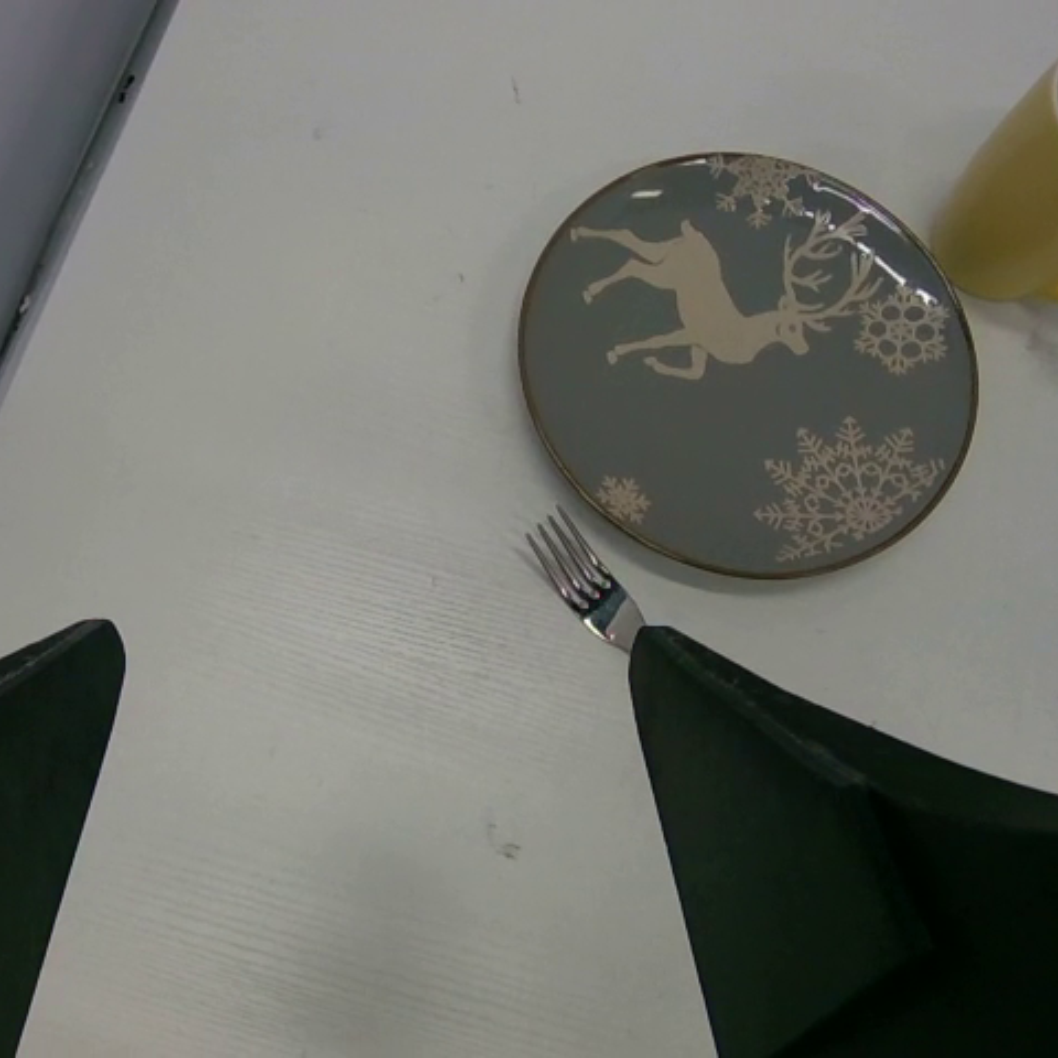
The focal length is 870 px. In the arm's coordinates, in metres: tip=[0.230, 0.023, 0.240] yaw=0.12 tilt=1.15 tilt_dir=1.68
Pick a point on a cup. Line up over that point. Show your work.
Cup: pixel (1045, 186)
Spot straight below the gripper: (389, 721)
Offset right in the image: about 0.269 m
Offset up in the image: about 0.211 m
Image right, in the arm's axes = (cos(yaw), sin(yaw)) = (cos(0.12), sin(0.12)) = (0.993, 0.120)
Image up, in the arm's axes = (-sin(yaw), cos(yaw)) = (-0.120, 0.993)
Move = offset right * image right + offset up * image up = 0.269 * (0.993, 0.120) + 0.211 * (-0.120, 0.993) = (0.242, 0.242) m
Target = tip + move = (0.230, 0.023) + (0.242, 0.242) = (0.472, 0.265) m
Length of the move = sqrt(0.242^2 + 0.242^2) = 0.342 m
Already lined up (within 0.02 m)? 0.342 >= 0.02, so no
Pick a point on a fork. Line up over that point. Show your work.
Fork: pixel (576, 578)
Spot straight below the gripper: (389, 721)
Offset right in the image: about 0.083 m
Offset up in the image: about 0.063 m
Image right, in the arm's axes = (cos(yaw), sin(yaw)) = (cos(0.12), sin(0.12)) = (0.993, 0.120)
Image up, in the arm's axes = (-sin(yaw), cos(yaw)) = (-0.120, 0.993)
Move = offset right * image right + offset up * image up = 0.083 * (0.993, 0.120) + 0.063 * (-0.120, 0.993) = (0.075, 0.073) m
Target = tip + move = (0.230, 0.023) + (0.075, 0.073) = (0.305, 0.096) m
Length of the move = sqrt(0.075^2 + 0.073^2) = 0.105 m
Already lined up (within 0.02 m)? 0.105 >= 0.02, so no
